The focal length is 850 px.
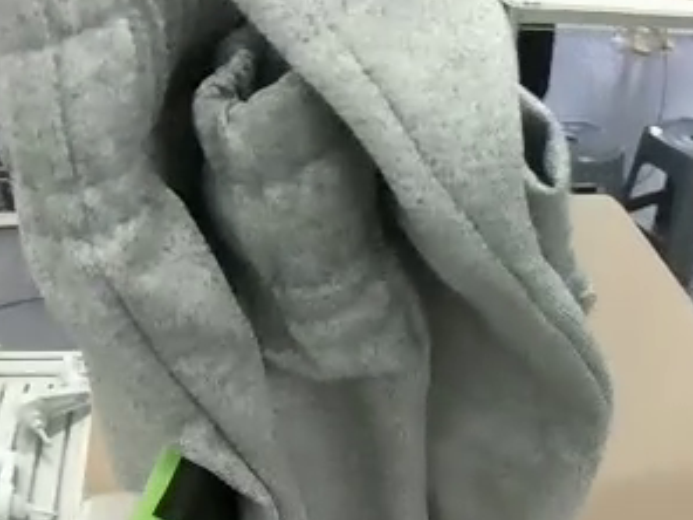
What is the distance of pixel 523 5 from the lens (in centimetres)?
180.3

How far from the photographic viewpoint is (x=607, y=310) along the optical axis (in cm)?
82.7

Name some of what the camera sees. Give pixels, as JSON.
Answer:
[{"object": "cloth", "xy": [319, 352]}]

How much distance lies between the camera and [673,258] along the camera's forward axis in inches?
90.78

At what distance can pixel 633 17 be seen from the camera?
1.82 meters

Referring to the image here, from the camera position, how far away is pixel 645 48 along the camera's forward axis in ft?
13.16

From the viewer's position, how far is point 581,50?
4.01m

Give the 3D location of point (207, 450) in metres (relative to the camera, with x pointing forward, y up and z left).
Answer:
(0.115, -0.026, 0.020)

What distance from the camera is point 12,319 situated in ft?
7.04

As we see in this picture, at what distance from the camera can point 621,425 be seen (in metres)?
0.69

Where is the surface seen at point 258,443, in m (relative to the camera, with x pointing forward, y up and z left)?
(0.116, -0.026, 0.013)
